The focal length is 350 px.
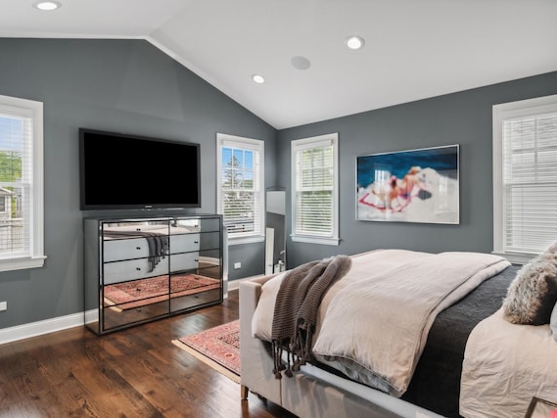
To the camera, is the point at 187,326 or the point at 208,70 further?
the point at 208,70

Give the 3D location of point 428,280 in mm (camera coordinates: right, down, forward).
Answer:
(802, 382, 1853)

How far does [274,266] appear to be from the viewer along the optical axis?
17.4 ft

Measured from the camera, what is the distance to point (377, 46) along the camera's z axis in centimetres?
339

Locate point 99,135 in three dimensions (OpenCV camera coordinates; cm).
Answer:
(-190, -78, 379)

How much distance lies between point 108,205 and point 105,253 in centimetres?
61

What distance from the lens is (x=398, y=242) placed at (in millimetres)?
4262

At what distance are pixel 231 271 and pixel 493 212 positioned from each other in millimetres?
3441

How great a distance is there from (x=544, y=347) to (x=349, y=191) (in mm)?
3628

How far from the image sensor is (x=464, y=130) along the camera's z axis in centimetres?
371

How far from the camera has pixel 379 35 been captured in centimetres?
325

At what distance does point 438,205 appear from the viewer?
387 centimetres

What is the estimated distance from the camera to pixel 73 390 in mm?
2473

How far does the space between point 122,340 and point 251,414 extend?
5.78 feet

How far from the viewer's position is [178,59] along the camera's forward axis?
4477 millimetres

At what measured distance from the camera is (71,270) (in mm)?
3693

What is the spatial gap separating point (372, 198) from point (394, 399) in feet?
10.2

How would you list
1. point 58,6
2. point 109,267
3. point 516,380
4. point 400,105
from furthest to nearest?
point 400,105
point 109,267
point 58,6
point 516,380

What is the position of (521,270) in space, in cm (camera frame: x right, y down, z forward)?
(116, 29, 164)

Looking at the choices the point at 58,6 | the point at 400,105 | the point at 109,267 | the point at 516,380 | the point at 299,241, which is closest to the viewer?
the point at 516,380

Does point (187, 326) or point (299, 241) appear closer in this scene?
point (187, 326)

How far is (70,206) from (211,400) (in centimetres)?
253
